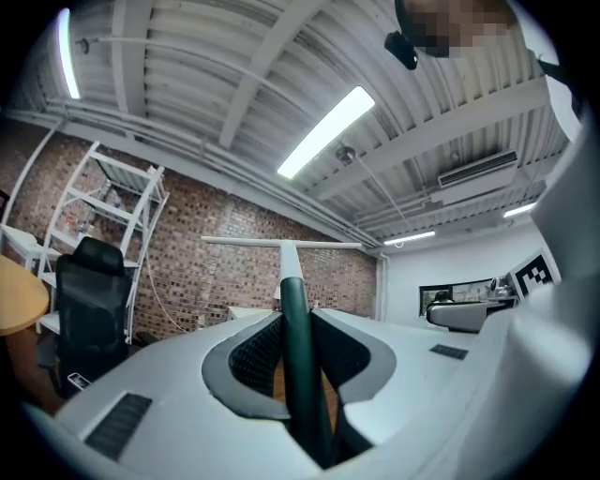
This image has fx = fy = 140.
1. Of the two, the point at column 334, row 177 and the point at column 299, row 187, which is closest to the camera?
The point at column 334, row 177.
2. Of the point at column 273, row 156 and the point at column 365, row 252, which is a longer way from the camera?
The point at column 365, row 252.
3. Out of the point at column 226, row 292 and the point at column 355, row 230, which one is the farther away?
The point at column 355, row 230.
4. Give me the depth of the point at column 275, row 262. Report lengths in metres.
2.27 meters.
